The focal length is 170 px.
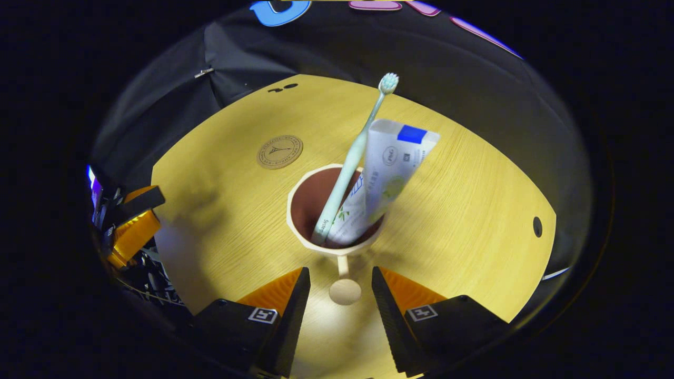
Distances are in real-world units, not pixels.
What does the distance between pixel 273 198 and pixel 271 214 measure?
0.031 meters

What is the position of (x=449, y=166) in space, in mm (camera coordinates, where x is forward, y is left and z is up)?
(249, -199, 57)

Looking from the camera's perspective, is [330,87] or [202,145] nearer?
[202,145]

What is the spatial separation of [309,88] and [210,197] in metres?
0.477

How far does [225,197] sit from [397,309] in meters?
0.311

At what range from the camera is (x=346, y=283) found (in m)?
0.089

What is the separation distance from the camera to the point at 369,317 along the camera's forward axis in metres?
0.149

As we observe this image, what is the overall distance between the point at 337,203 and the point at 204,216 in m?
0.278

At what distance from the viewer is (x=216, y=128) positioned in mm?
391

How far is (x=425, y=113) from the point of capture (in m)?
0.334

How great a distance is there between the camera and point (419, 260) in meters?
0.180

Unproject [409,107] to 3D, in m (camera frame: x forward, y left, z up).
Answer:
(0.351, -0.185, 0.253)

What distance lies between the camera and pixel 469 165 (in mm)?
246

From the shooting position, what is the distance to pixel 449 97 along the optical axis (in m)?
0.265

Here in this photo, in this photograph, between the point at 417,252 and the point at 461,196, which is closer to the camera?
the point at 417,252

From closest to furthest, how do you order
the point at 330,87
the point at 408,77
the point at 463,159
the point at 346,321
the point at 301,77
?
the point at 346,321 < the point at 463,159 < the point at 408,77 < the point at 330,87 < the point at 301,77

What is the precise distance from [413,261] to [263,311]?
181 mm

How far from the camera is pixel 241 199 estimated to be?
25.3 centimetres

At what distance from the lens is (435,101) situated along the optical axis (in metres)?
0.313

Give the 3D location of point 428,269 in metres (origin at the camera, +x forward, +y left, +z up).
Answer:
(0.172, -0.115, -0.107)

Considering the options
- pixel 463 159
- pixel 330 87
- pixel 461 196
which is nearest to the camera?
pixel 461 196

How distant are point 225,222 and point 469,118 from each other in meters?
0.566

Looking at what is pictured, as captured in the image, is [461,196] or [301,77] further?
[301,77]
